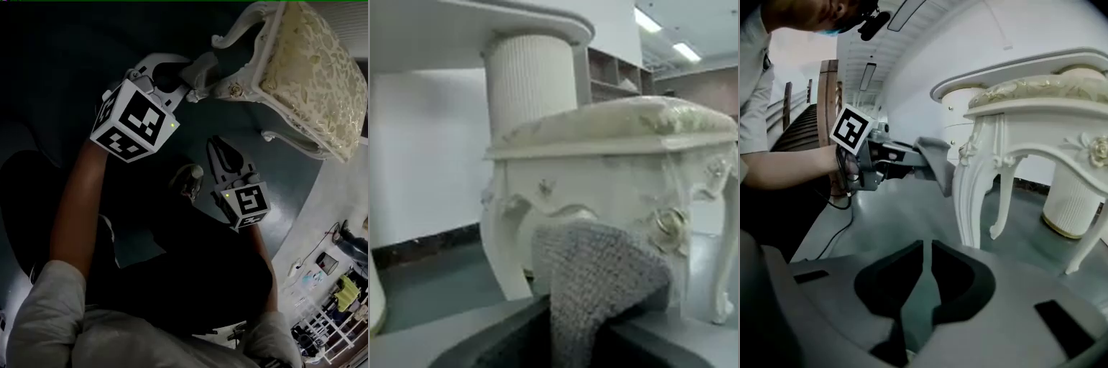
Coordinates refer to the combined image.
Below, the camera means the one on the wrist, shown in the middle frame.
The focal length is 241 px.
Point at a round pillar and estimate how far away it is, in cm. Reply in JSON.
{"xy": [535, 82], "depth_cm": 62.5}
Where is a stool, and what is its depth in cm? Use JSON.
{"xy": [614, 172], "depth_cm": 17.6}
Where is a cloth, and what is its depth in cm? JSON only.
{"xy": [597, 267], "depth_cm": 9.0}
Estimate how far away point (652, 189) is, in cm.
15.4
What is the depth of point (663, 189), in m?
0.153
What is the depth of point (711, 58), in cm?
476.0
